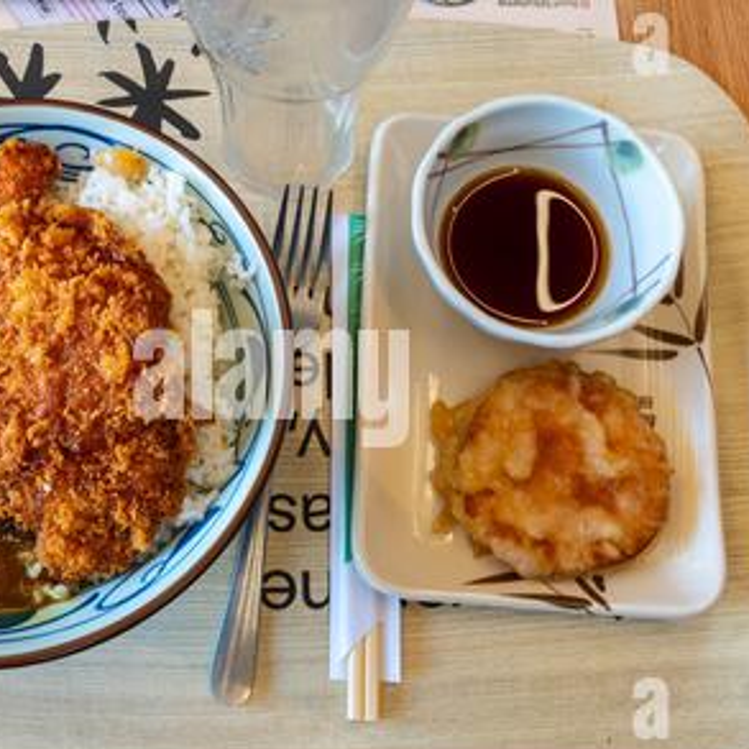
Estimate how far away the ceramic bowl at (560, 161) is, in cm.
34.6
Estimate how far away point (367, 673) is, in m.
0.30
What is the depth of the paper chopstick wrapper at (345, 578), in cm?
31.4
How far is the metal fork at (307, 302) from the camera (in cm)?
32.3
